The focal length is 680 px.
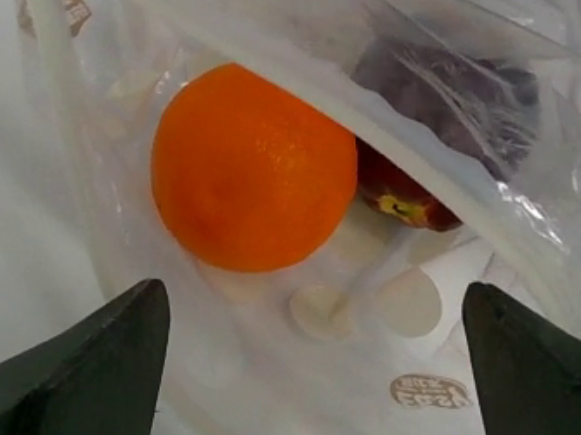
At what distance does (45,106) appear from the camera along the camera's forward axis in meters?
0.284

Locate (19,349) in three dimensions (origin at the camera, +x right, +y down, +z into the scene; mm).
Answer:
(-98, 48, 251)

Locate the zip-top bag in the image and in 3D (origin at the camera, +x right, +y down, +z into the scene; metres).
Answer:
(347, 401), at (0.023, 0.073, 0.267)

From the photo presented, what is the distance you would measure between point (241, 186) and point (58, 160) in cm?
9.9

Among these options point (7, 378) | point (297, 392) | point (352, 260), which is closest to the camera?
point (7, 378)

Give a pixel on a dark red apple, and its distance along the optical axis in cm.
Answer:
[401, 198], 26.5 cm

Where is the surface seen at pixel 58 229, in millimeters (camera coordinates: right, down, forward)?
(-90, 5, 268)

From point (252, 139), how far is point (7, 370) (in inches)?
5.18

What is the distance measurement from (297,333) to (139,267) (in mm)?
67

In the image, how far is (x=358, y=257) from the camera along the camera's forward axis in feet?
0.946

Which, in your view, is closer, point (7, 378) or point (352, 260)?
point (7, 378)

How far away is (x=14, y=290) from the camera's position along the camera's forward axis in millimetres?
257

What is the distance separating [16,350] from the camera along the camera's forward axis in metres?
0.250

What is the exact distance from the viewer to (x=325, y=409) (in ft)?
0.867

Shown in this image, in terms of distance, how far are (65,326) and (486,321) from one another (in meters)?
0.175

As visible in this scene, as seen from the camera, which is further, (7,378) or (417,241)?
(417,241)

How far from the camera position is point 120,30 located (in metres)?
0.298

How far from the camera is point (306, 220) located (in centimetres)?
22.6

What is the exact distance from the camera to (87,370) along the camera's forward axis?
3.92 inches
